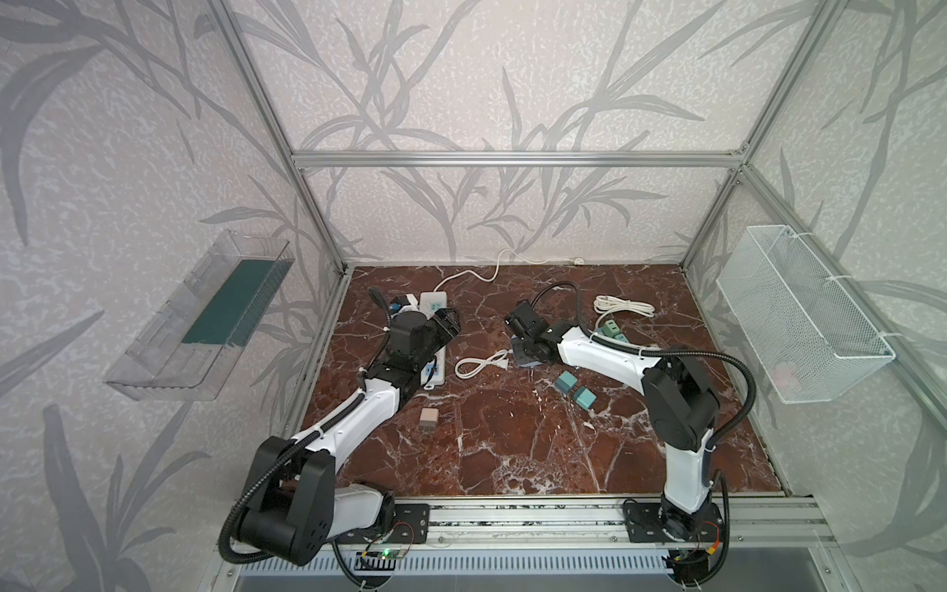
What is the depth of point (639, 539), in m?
0.740
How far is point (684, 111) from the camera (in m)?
0.900
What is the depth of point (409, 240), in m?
1.219
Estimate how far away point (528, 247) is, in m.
1.252
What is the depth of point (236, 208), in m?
0.802
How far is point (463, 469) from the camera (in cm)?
83.1
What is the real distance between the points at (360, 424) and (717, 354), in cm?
50.8
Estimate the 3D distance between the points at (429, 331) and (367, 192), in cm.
54.2
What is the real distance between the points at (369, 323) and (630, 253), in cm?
90.3
